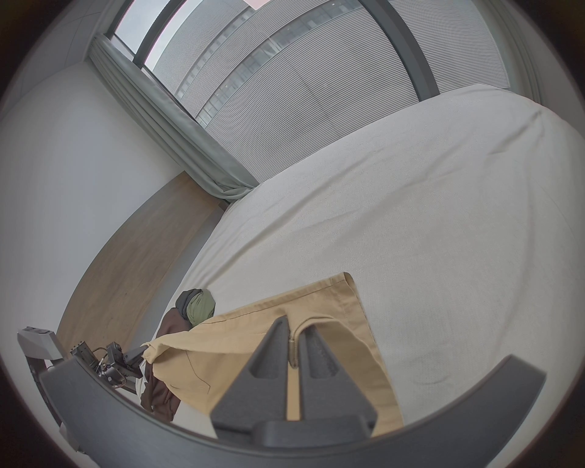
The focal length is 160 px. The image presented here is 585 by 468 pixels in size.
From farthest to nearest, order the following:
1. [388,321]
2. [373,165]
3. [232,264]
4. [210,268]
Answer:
1. [210,268]
2. [232,264]
3. [373,165]
4. [388,321]

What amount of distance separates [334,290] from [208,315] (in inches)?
13.94

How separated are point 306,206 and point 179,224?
0.906 m

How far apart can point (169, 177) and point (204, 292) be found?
3.329ft

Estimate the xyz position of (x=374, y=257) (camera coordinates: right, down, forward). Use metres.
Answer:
(0.125, 0.033, 0.221)

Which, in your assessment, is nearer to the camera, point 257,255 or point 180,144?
point 257,255

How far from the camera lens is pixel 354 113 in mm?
773

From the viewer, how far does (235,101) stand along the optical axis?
32.10 inches

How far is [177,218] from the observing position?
0.908m

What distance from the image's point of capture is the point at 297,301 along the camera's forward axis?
0.771 feet

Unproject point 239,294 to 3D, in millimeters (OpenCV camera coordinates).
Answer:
(-131, 149, 371)

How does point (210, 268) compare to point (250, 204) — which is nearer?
point (210, 268)

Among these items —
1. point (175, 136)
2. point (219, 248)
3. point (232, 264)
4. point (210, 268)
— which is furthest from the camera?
point (175, 136)

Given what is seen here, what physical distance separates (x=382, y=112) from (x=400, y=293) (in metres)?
1.070

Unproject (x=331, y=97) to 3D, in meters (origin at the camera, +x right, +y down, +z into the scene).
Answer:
(0.235, -0.814, 0.740)

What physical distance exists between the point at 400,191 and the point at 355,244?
0.476 feet

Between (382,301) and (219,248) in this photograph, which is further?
(219,248)

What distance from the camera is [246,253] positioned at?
0.493 meters

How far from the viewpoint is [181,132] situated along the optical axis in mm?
817

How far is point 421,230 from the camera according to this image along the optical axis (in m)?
0.194

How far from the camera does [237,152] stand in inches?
42.12

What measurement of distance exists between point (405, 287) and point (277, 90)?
1.139 meters

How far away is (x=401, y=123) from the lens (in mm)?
456
